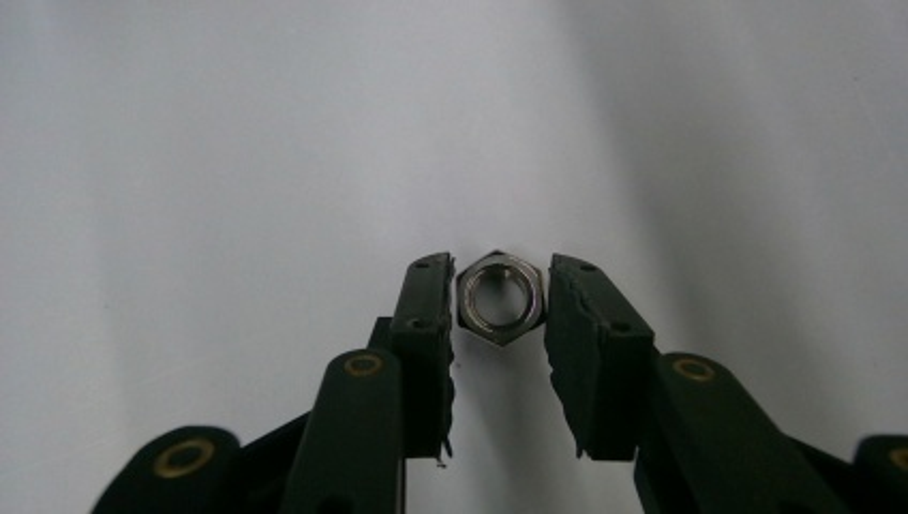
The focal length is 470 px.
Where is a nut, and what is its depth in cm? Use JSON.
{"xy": [500, 268], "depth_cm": 9.9}
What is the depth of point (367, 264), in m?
0.126
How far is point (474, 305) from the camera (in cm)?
9.9
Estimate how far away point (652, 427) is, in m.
0.069
